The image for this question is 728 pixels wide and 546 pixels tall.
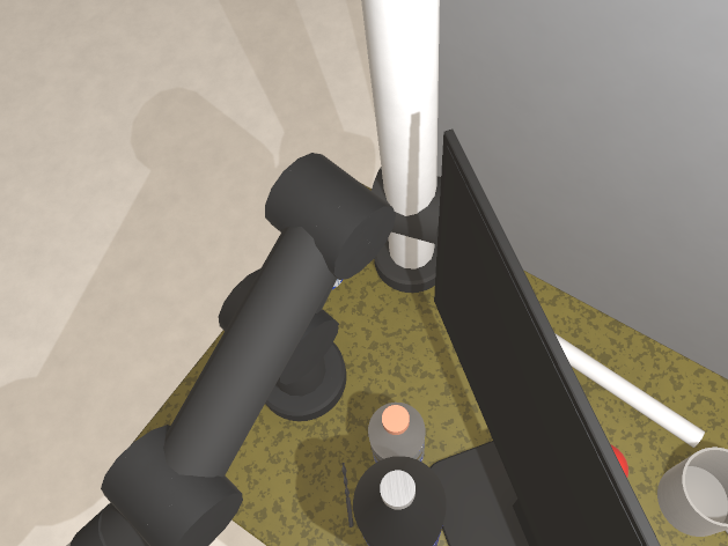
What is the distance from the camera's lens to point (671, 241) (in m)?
1.11

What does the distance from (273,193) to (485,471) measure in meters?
0.45

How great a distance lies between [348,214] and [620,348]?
0.49m

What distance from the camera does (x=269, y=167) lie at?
196.1cm

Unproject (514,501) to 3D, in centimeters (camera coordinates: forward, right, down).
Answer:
(87.7, 18.6, 28.2)

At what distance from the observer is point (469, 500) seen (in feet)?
2.89

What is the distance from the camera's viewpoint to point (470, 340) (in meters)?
0.75

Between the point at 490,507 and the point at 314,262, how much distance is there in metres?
0.40

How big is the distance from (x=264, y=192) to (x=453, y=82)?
0.91m

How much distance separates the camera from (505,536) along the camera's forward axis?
0.86m

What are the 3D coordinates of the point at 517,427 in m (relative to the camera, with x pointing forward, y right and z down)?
(0.667, 0.145, 0.145)

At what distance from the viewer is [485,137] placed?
118.2cm

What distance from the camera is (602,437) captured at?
0.47 metres

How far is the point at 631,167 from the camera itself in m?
1.03

